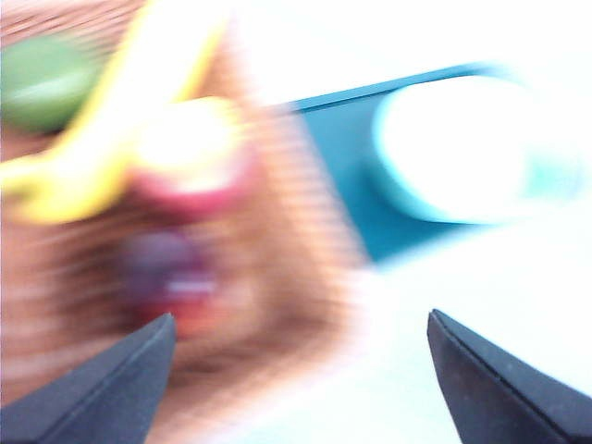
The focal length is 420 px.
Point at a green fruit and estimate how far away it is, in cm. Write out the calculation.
Position in the image: (50, 74)
Edges: (49, 36), (49, 131)
Size in the image = 131 - 36 = 95 px
Physical size ≈ 6.0 cm
Depth = focal length × physical size / size in the image = 420 × 6.0 / 95 = 26.5 cm
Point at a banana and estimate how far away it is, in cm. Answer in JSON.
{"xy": [68, 182], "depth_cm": 22.6}
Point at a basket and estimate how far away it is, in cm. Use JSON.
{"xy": [287, 253], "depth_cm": 27.2}
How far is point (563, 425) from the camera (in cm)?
6.8
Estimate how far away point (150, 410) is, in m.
0.107
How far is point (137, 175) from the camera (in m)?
0.239
